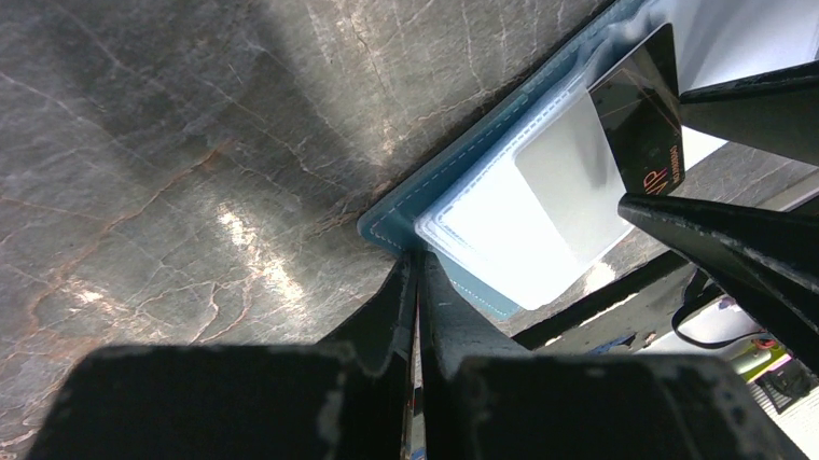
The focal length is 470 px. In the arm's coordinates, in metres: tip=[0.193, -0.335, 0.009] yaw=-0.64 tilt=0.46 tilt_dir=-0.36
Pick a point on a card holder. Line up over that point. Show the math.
Card holder: pixel (744, 7)
Spot straight below the gripper: (412, 252)
Gap right in the image: about 0.102 m
Gap up in the image: about 0.066 m
Image right, in the arm's axes = (cos(yaw), sin(yaw)) = (cos(-0.64), sin(-0.64)) = (0.802, -0.597)
Image up, in the arm's axes = (-sin(yaw), cos(yaw)) = (0.597, 0.802)
Move = gap right * image right + gap up * image up = 0.102 * (0.802, -0.597) + 0.066 * (0.597, 0.802) = (0.121, -0.008) m
Target = tip + move = (0.193, -0.335) + (0.121, -0.008) = (0.314, -0.343) m
Distance to move = sqrt(0.121^2 + (-0.008)^2) = 0.121 m
Already lined up (within 0.02 m)? 0.121 >= 0.02, so no
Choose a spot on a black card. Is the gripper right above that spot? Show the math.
Black card: pixel (636, 91)
Spot straight below the gripper: (412, 252)
Gap right in the image: about 0.066 m
Gap up in the image: about 0.048 m
Image right, in the arm's axes = (cos(yaw), sin(yaw)) = (cos(-0.64), sin(-0.64)) = (0.802, -0.597)
Image up, in the arm's axes = (-sin(yaw), cos(yaw)) = (0.597, 0.802)
Move = gap right * image right + gap up * image up = 0.066 * (0.802, -0.597) + 0.048 * (0.597, 0.802) = (0.082, -0.001) m
Target = tip + move = (0.193, -0.335) + (0.082, -0.001) = (0.275, -0.336) m
Distance to move = sqrt(0.082^2 + (-0.001)^2) = 0.082 m
Lined up (within 0.02 m)? 0.082 >= 0.02, so no
